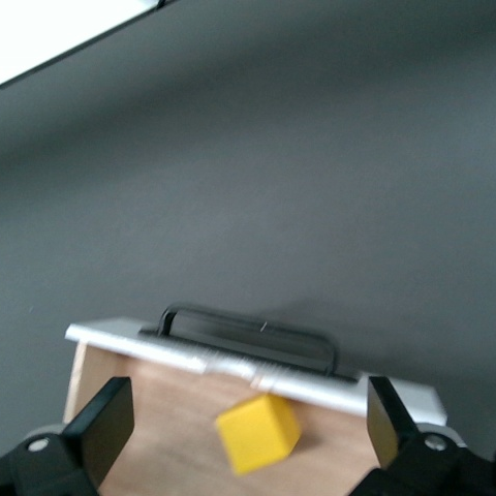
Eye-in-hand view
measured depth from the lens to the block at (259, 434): 33.4cm.
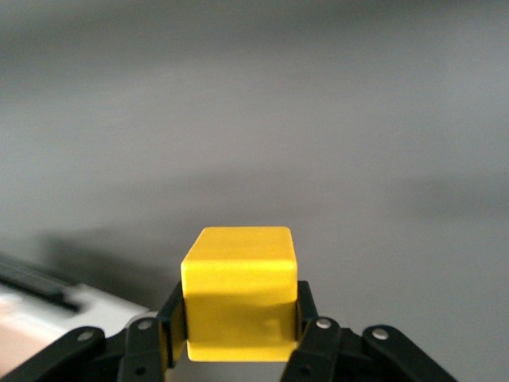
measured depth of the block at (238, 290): 13.3cm.
